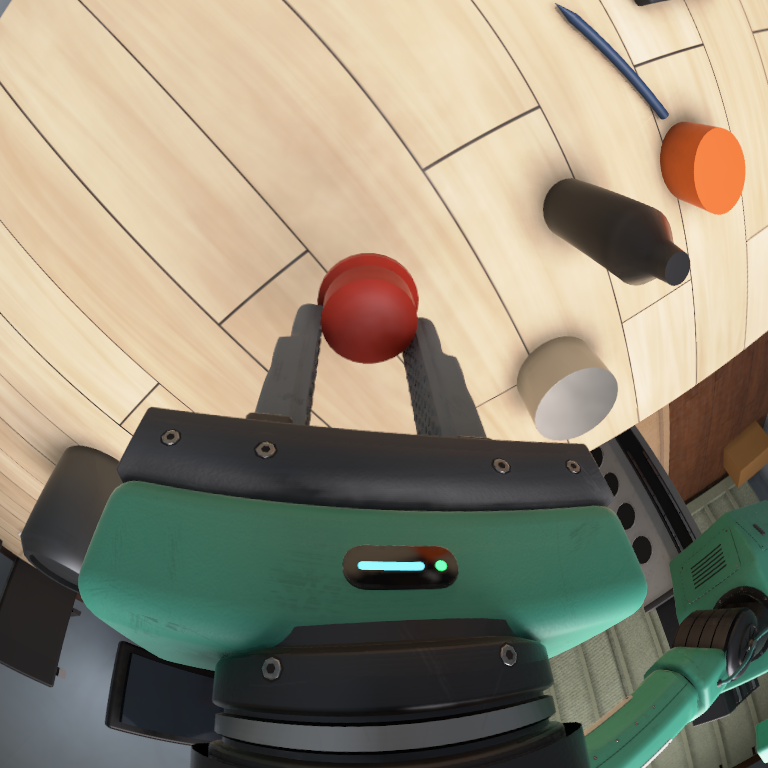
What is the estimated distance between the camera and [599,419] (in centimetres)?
37.8

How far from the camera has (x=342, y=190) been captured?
0.904 ft

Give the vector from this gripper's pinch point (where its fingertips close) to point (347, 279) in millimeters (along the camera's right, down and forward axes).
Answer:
(-5, -16, -27)

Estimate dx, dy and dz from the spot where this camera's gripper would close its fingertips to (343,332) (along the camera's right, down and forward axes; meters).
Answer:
(-0.007, 0.004, -0.022)

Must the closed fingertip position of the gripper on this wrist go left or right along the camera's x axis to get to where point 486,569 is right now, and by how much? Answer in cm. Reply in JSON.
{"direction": "right", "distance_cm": 2.6}

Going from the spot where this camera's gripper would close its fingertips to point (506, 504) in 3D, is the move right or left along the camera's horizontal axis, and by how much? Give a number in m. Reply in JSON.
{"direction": "right", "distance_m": 0.033}

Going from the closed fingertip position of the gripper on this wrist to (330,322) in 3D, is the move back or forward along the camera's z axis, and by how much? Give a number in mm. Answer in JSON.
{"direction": "back", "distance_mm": 24}

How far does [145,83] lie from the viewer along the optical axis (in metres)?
0.191

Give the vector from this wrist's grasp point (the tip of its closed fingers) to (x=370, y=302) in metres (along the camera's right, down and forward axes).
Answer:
(0.004, -0.006, -0.029)

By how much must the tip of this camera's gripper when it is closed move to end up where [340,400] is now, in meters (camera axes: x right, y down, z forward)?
(-0.040, 0.042, 0.250)

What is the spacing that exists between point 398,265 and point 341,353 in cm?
4.3

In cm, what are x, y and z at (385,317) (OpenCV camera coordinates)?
(0.1, -2.5, 13.8)

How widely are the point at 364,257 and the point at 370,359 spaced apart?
1.64 inches

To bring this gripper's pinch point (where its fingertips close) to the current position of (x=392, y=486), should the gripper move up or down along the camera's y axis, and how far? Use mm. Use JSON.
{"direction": "down", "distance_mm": 44}

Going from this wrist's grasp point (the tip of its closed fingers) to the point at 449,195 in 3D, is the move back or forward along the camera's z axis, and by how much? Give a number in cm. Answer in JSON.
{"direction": "forward", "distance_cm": 12.0}

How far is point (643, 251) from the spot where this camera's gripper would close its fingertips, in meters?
0.186

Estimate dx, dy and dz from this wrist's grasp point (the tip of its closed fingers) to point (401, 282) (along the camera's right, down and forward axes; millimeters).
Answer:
(16, -16, -21)

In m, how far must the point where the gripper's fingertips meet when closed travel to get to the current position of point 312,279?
0.184

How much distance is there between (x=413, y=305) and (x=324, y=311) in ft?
0.111

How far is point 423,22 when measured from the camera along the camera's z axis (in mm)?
188
